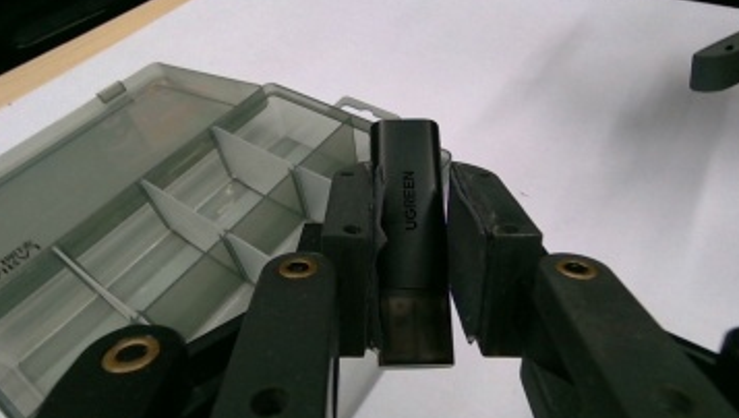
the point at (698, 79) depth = 18.7cm.
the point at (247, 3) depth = 44.0cm.
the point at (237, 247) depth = 20.5cm.
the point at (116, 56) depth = 39.3cm.
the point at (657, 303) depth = 20.9cm.
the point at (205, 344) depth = 7.0cm.
